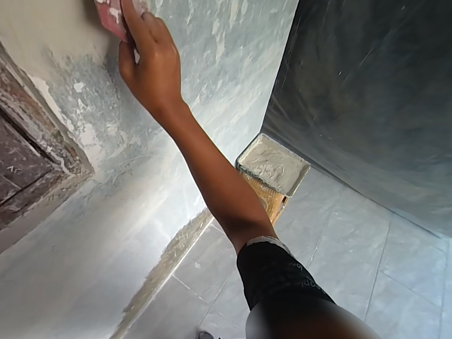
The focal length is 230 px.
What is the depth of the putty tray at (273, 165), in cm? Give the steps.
Edge pixels: (246, 148), (300, 183)
Actual size ≈ 37.6 cm
Size in the image = √((300 − 246)² + (183 − 148)²) = 64 px
Depth = focal length × actual size ÷ size in the image = 230 × 37.6 ÷ 64 = 135.1 cm
